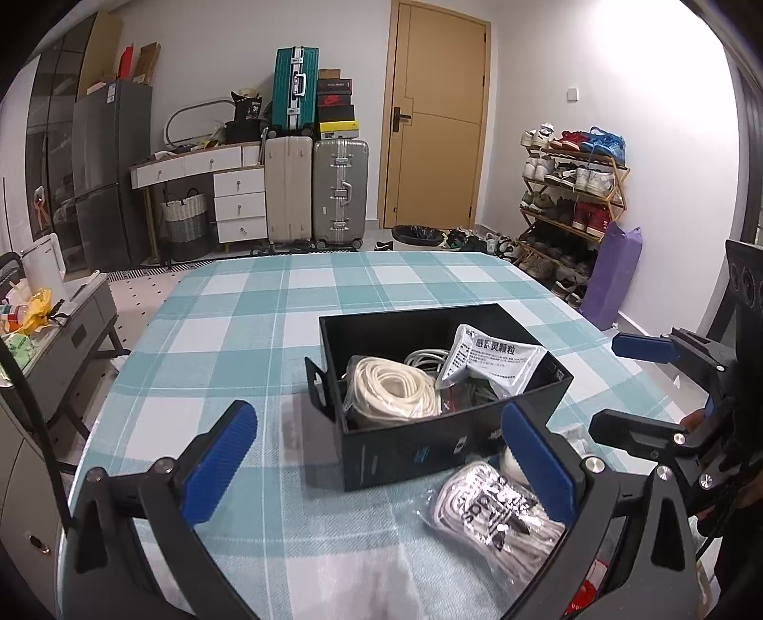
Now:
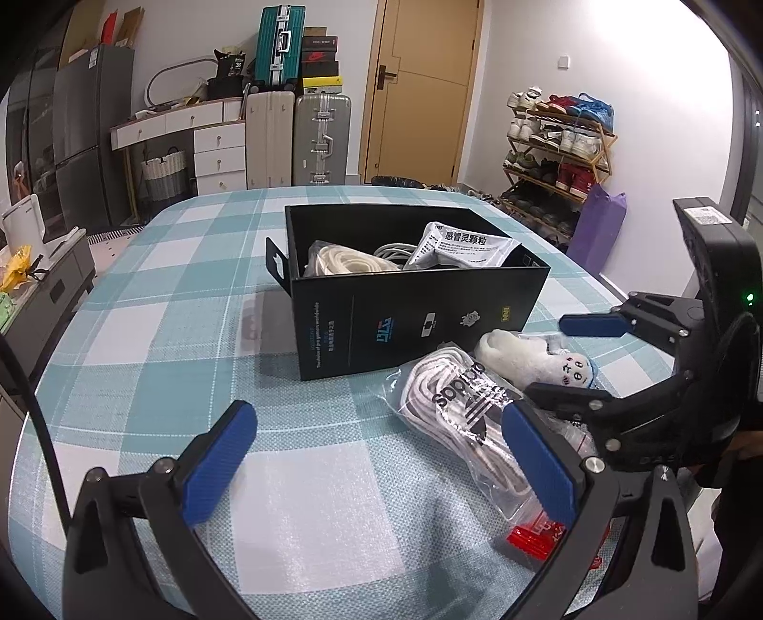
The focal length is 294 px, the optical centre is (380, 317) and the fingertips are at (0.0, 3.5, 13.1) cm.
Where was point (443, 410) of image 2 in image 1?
[469, 525]
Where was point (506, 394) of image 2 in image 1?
[524, 502]
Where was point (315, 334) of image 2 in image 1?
[360, 465]
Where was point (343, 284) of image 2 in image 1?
[387, 432]
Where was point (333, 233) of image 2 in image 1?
[366, 336]
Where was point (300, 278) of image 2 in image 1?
[349, 430]
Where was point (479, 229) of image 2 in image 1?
[507, 331]
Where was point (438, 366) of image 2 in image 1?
[467, 484]
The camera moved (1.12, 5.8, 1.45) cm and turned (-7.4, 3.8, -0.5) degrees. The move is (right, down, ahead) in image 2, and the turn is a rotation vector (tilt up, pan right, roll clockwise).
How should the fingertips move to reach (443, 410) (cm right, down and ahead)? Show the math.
In image 1: (469, 525)
Lens distortion: too large to triangulate
Depth by eye: about 14.0 cm
Right of the camera: about 3.2 cm
Down from the camera: about 4.7 cm
From the fingertips = (right, down, depth) - fingertips = (3.2, 4.7, 14.0) - (0.0, 3.5, 13.1) = (3.2, 1.2, 0.9) cm
Between the fingers? maybe
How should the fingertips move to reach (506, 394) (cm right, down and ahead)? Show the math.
In image 1: (524, 502)
Lens distortion: too large to triangulate
Depth by eye: about 15.0 cm
Right of the camera: about 7.1 cm
Down from the camera: about 4.3 cm
From the fingertips = (right, down, depth) - fingertips = (7.1, 4.3, 15.0) - (0.0, 3.5, 13.1) = (7.1, 0.8, 1.9) cm
Between the fingers? no
